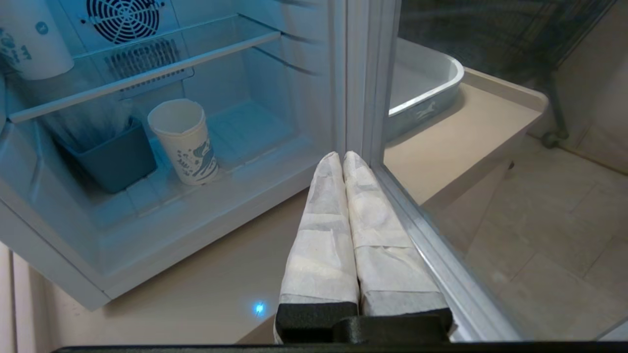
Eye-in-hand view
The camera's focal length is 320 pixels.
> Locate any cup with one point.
(x=184, y=142)
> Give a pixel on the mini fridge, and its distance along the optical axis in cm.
(x=146, y=245), 38 cm
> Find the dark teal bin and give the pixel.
(x=116, y=159)
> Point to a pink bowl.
not in this picture
